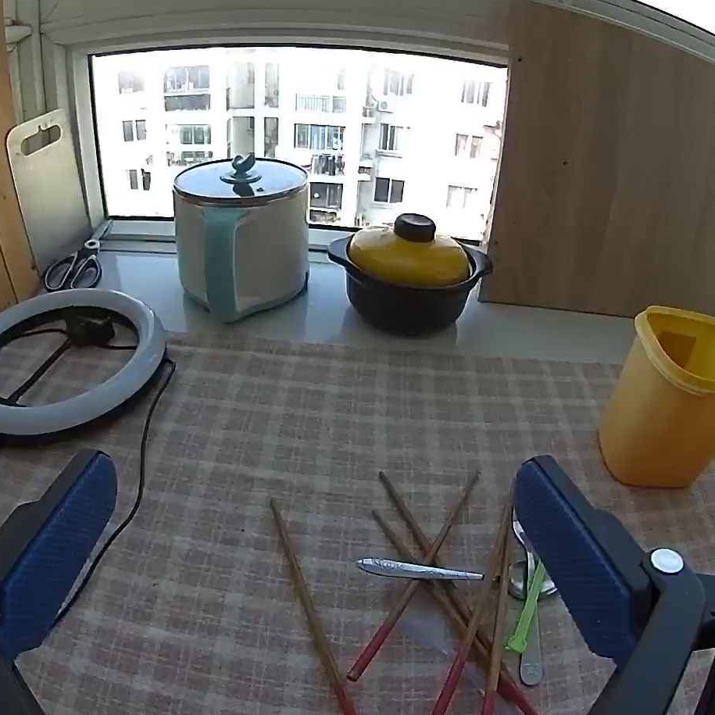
If the yellow lid at [410, 254] is going to bump into the teal handle at [219, 222] by moving sideways, it has to move which way in the picture, right or left?
Answer: left
Reading this image like a line of English text, which would you reach first, the yellow lid at [410, 254] or the teal handle at [219, 222]?
Answer: the teal handle
